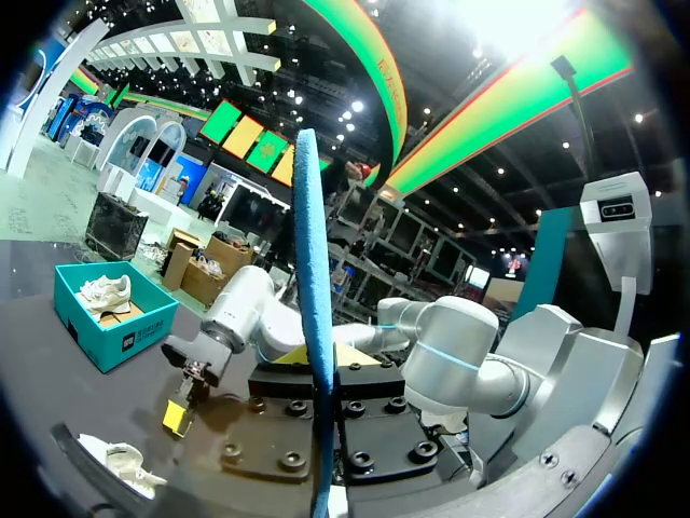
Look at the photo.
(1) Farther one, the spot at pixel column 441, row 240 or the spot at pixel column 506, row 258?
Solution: The spot at pixel column 506, row 258 lies farther out.
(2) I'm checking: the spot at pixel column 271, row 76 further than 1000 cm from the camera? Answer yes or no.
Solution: no
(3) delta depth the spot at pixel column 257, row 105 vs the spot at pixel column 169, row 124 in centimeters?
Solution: Estimated 219 cm.
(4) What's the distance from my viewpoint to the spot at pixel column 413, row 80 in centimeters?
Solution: It's about 349 cm away.
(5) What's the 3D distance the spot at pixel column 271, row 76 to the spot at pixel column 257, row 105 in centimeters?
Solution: It's about 139 cm.
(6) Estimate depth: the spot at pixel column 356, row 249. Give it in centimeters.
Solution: It's roughly 242 cm from the lens.
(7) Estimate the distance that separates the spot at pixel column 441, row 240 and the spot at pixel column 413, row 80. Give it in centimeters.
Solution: ~371 cm
